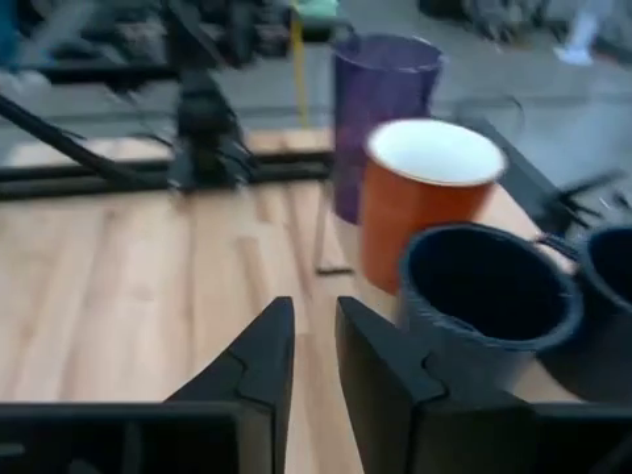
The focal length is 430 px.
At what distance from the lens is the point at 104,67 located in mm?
893

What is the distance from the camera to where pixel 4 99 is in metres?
0.55

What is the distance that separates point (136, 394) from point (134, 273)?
17.5 centimetres

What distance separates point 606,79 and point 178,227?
3.86 meters

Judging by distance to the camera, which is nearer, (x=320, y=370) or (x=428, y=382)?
(x=428, y=382)

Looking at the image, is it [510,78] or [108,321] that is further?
[510,78]

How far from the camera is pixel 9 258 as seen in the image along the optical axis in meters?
0.54

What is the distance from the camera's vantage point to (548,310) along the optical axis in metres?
0.27

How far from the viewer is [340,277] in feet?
1.88

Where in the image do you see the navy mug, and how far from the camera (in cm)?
(487,303), 31.6 cm

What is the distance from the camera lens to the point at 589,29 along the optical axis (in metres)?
3.70

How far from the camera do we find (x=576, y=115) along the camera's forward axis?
2885 mm

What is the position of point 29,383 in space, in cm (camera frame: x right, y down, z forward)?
(-29.8, 15.3, 41.8)

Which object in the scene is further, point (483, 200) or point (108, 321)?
point (108, 321)

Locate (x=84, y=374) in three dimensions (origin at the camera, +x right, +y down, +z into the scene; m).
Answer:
(-0.246, 0.147, 0.433)

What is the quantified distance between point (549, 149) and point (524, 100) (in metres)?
0.68

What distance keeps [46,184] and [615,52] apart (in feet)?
15.23

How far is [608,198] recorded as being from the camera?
217.9 cm
